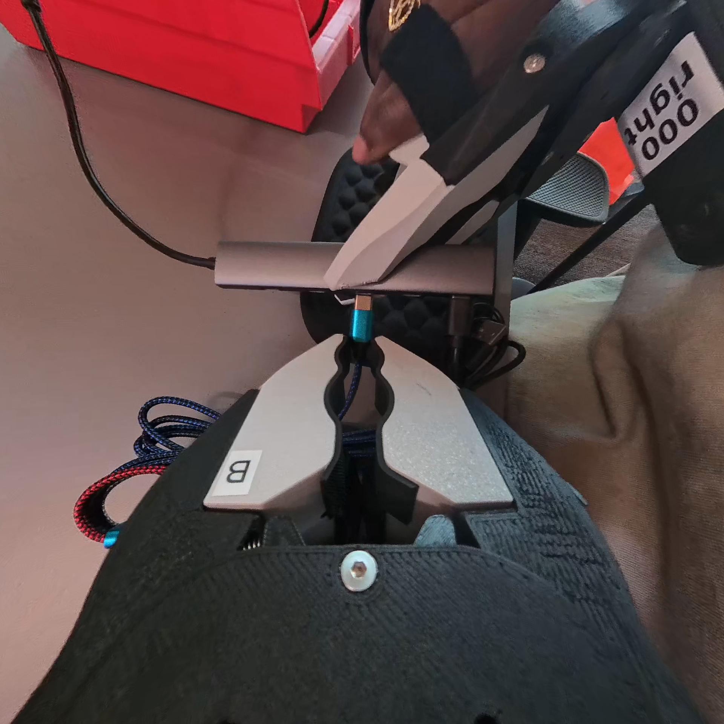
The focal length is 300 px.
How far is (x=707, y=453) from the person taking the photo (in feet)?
0.388

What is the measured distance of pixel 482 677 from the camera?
0.039 m

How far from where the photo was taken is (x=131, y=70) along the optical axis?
245 mm

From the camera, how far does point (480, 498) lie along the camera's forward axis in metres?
0.064

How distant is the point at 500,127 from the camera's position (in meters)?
0.090

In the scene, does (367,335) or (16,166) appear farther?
(16,166)

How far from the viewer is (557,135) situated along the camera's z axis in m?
0.113

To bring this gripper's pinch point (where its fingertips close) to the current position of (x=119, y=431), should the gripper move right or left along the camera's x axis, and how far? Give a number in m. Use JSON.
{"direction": "left", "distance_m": 0.135}

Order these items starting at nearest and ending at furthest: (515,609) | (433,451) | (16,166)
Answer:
(515,609) < (433,451) < (16,166)

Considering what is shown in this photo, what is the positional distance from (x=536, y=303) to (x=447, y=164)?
20.5 centimetres

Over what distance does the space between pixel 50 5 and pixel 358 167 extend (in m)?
0.244

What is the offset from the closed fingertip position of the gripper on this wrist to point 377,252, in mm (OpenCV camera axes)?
(6, -31, -31)

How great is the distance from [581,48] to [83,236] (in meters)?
0.280

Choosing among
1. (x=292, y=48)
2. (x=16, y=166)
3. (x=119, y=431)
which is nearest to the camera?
(x=119, y=431)

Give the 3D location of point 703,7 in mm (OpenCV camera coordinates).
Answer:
(114, -119, 102)

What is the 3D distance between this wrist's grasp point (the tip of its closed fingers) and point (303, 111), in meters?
0.207

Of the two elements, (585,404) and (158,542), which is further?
(585,404)

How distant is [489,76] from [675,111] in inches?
3.13

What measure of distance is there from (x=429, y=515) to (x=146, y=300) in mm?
215

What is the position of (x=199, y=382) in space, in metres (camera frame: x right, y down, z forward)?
(-0.098, 0.012, 0.183)

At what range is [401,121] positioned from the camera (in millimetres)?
109

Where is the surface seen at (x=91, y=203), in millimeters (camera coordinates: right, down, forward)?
(-193, -114, 217)

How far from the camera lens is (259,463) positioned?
7.2cm

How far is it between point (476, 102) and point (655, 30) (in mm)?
59

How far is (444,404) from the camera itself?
0.292 feet

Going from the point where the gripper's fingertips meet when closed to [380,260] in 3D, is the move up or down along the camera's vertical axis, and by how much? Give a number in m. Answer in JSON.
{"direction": "up", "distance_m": 0.029}

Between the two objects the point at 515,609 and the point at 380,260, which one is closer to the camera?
the point at 515,609
